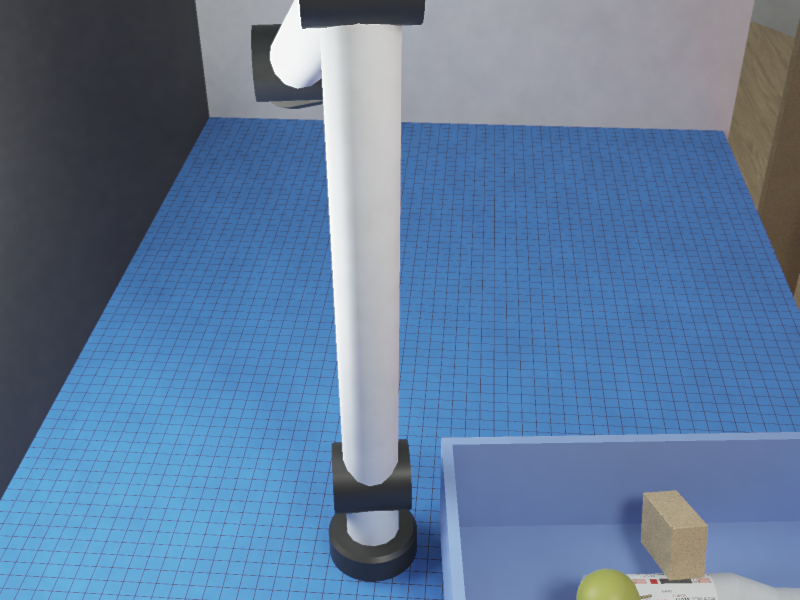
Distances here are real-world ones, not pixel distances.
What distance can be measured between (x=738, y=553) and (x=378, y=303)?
0.51 metres

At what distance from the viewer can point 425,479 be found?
114.3cm

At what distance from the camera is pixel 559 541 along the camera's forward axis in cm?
106.3

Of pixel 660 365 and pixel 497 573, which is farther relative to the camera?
pixel 660 365

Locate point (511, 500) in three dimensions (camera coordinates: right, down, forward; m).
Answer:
(0.115, 0.207, 1.060)

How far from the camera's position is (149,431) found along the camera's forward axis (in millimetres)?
1212

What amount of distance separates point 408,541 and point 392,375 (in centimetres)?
23.6

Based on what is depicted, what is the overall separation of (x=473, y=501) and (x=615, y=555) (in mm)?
154

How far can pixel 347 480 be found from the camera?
965mm

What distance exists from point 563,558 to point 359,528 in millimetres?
213

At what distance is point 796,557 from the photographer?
1043 mm

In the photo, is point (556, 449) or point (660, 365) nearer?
point (556, 449)

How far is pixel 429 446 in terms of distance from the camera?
3.895ft

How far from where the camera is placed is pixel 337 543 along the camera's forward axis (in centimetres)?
102.2

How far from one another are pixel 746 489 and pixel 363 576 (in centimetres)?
40.3

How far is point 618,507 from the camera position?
1068mm

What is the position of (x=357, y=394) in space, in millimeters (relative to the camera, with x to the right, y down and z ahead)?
(-36, 81, 874)

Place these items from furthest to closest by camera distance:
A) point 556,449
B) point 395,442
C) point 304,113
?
point 304,113 → point 556,449 → point 395,442

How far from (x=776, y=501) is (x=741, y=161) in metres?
2.36

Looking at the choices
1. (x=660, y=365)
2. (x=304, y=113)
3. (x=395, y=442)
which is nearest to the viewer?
(x=395, y=442)

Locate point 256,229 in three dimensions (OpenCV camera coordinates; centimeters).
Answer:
(-22.3, -11.0, 159.5)

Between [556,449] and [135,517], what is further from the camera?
[135,517]

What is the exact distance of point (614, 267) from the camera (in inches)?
58.99
